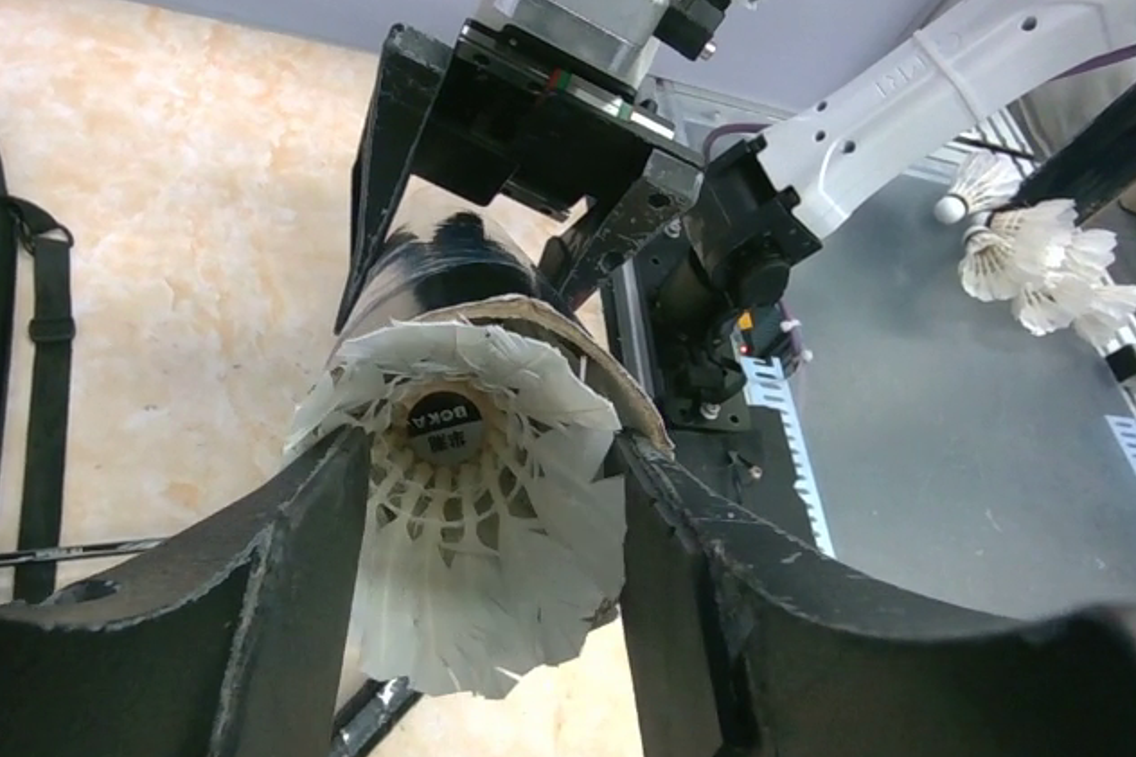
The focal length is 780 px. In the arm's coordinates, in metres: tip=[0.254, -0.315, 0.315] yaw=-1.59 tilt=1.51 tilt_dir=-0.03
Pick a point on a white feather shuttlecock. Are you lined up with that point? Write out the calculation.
White feather shuttlecock: pixel (489, 578)
Where the gripper would land if it went straight down: (483, 449)
Error right in the image: about 0.005 m
Error up in the image: about -0.020 m
Image right, in the arm's axes = (cos(yaw), sin(yaw)) = (cos(-1.59), sin(-1.59)) = (-0.019, -1.000)
Image up, in the arm's axes = (-sin(yaw), cos(yaw)) = (1.000, -0.019)
Move = error right * image right + error up * image up = 0.005 * (-0.019, -1.000) + (-0.020) * (1.000, -0.019) = (-0.020, -0.005) m
New position = tip + move = (0.254, -0.315) + (-0.020, -0.005) = (0.234, -0.320) m
Distance to move = sqrt((-0.020)^2 + (-0.005)^2) = 0.021 m
Lined up (within 0.02 m)? 0.021 >= 0.02, so no
